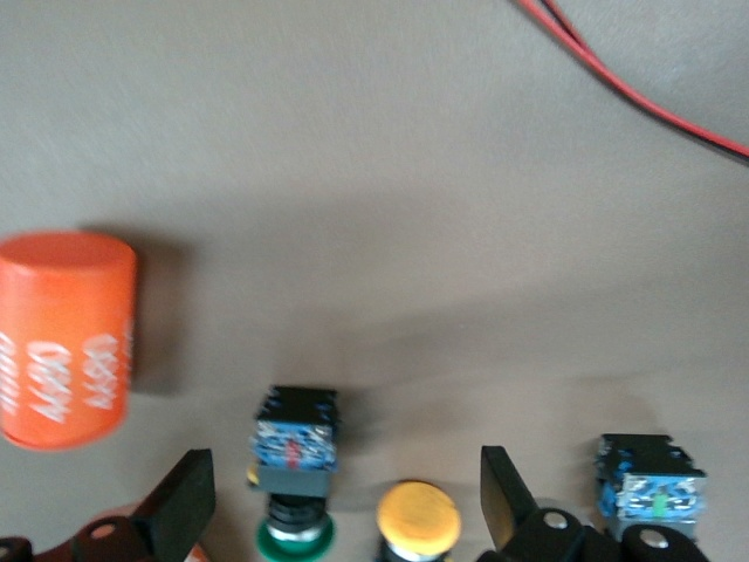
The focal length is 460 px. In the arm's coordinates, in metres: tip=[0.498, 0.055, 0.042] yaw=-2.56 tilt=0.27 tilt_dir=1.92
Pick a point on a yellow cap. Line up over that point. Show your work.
Yellow cap: pixel (417, 515)
Going straight down, the gripper lands at: (363, 378)
Error right in the picture: about 0.025 m
Error up in the picture: about -0.061 m
Picture right, in the arm's axes = (cos(yaw), sin(yaw)) = (cos(-2.56), sin(-2.56)) = (-0.836, -0.549)
Picture up, in the arm's axes = (-sin(yaw), cos(yaw)) = (0.549, -0.836)
Move = error right * picture right + error up * picture up = 0.025 * (-0.836, -0.549) + (-0.061) * (0.549, -0.836) = (-0.054, 0.037) m
New position = tip + move = (0.498, 0.055) + (-0.054, 0.037) = (0.444, 0.092) m
Distance to move = sqrt((-0.054)^2 + 0.037^2) = 0.065 m
Lined up to begin with (within 0.02 m)? 0.065 >= 0.02, so no
